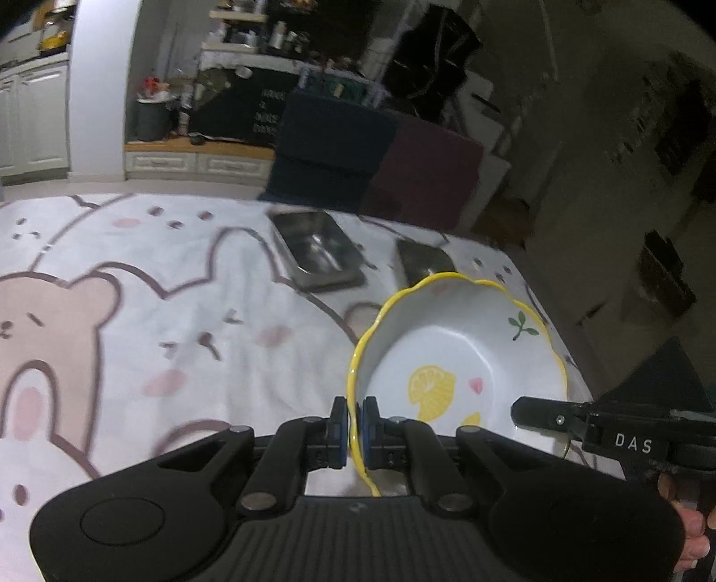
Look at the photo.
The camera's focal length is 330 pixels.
Need to know if the bear-pattern cloth near (134, 314) is further from the camera than the point at (88, 448).
yes
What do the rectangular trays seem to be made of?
They seem to be made of shiny metal.
Looking at this photo, what's the depth of the point at (257, 487)? Measure in centimeters. Round it.
6
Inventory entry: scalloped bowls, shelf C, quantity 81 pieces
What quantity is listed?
The listed quantity is 81 pieces.
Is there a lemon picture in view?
Yes, there is a lemon picture inside the bowl.
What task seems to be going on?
Gripping and moving a bowl
